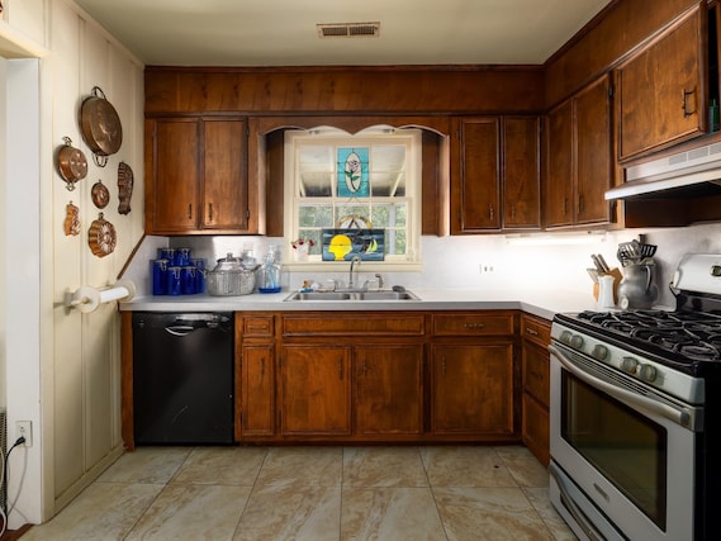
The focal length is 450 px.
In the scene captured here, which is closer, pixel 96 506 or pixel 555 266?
pixel 96 506

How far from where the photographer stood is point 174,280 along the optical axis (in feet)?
10.2

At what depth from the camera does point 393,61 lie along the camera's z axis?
299 cm

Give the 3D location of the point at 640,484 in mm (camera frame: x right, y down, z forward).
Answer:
(935, 716, 1529)

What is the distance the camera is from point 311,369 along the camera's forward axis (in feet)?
9.18

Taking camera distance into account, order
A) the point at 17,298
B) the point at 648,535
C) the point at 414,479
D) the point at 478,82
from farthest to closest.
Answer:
the point at 478,82
the point at 414,479
the point at 17,298
the point at 648,535

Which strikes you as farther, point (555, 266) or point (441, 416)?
point (555, 266)

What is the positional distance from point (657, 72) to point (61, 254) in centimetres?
289

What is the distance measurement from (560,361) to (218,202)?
2307 millimetres

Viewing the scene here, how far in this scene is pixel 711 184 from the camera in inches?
72.7

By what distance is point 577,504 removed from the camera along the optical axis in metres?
1.92

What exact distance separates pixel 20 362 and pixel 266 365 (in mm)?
1230

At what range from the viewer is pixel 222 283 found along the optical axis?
9.93 feet

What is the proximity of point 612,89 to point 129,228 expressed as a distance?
2.90 m

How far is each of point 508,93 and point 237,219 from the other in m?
2.04

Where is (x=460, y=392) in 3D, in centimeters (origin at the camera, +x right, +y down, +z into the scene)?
(62, 75, 282)

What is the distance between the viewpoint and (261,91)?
10.1 ft

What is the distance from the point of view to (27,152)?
2.03 metres

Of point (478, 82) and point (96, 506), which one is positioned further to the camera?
point (478, 82)

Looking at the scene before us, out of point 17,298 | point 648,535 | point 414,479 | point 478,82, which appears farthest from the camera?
point 478,82

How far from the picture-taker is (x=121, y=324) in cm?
276

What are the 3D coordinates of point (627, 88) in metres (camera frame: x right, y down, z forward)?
(1.30, -0.89, 2.22)

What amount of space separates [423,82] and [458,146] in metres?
0.49
